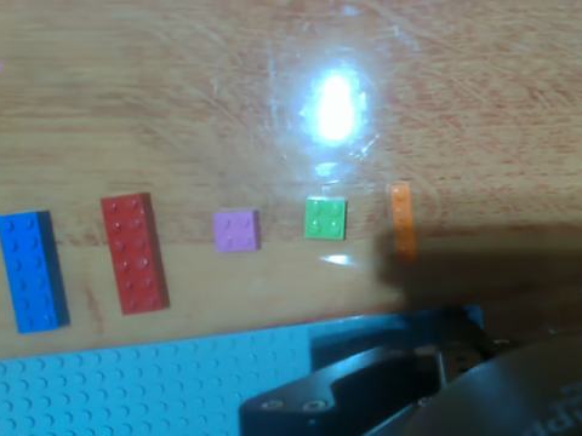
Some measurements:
Would a small pan to the right move the blue brick near column 26, row 229 closer to the edge of the picture? Answer: yes
In this photo, which way should my eyes move to go from the blue brick near column 26, row 229 to the green brick near column 324, row 211, left or right? Answer: right
In the camera's view, which way would the small pink brick near column 235, row 224 need to slide to line up with the green brick near column 324, row 211: right or left? Answer: right
